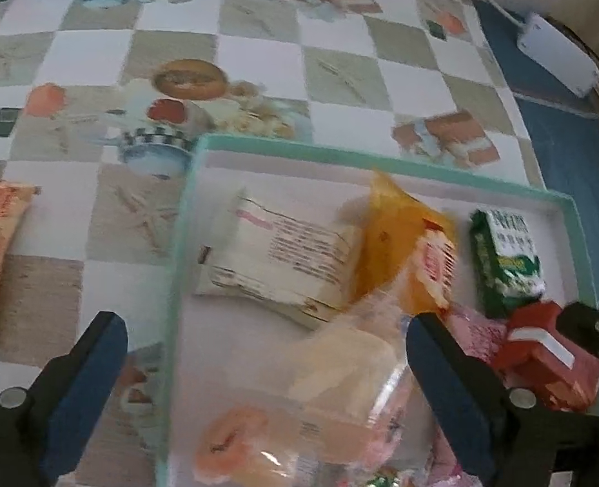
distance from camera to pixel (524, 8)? about 0.411 m
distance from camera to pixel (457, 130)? about 0.296 m
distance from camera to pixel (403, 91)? about 0.296 m
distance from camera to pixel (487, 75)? about 0.341 m
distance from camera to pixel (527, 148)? about 0.317 m
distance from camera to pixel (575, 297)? about 0.259 m
